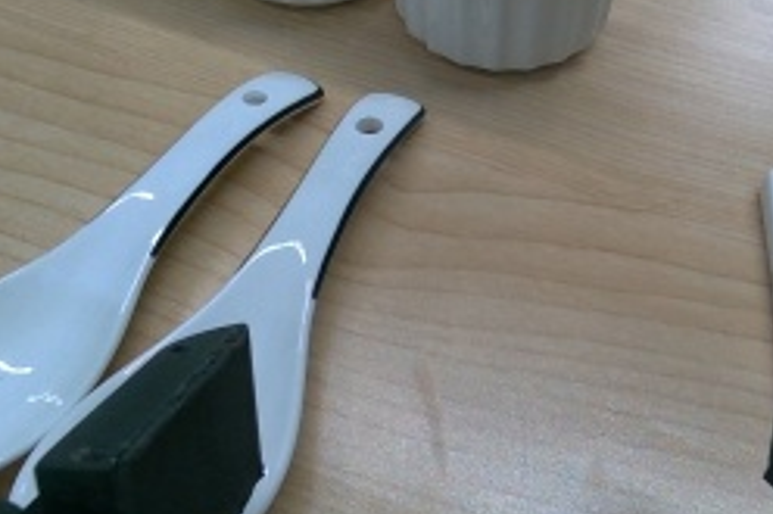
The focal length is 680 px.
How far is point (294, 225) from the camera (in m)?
0.15
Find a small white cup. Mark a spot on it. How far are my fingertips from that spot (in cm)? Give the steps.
Where the fingertips would meet: at (506, 373), depth ~ 11.2 cm
Small white cup: at (506, 7), depth ~ 16.6 cm
Ahead = object depth - fingertip depth = 16.6 - 11.2 = 5.4 cm
Right of the fingertips ~ 0.4 cm
Down from the fingertips ~ -8.6 cm
Total distance = sqrt(ahead**2 + right**2 + down**2) = sqrt(5.4**2 + 0.4**2 + (-8.6)**2) = 10.2 cm
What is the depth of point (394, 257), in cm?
15.9
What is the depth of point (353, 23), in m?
0.20
